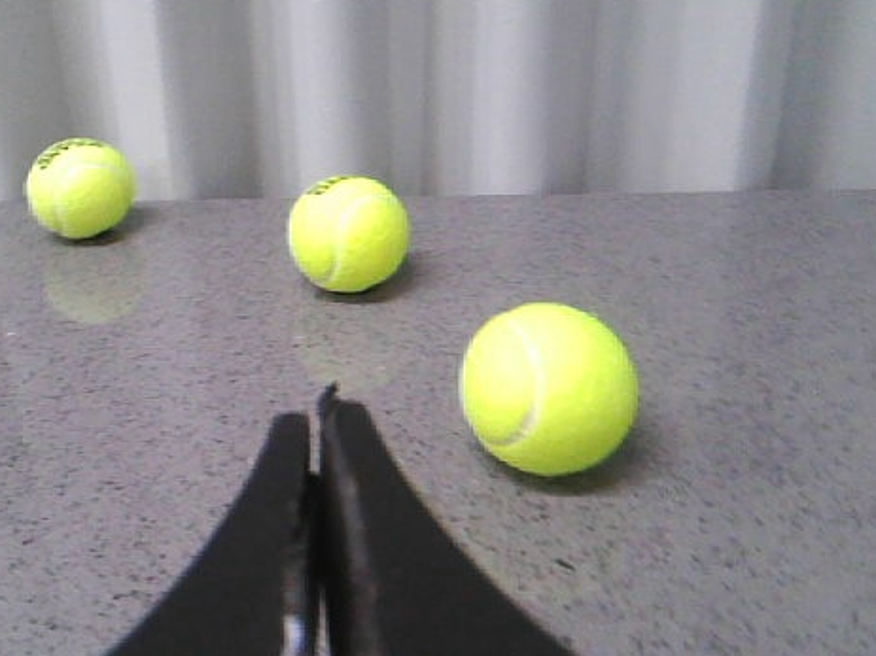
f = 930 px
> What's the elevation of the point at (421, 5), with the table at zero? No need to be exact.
5 inches
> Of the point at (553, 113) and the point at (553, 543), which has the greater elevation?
the point at (553, 113)
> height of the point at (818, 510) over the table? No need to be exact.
0 inches
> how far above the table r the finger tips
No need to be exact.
7 inches
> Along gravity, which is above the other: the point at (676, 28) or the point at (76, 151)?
the point at (676, 28)
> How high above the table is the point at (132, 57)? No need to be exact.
4 inches
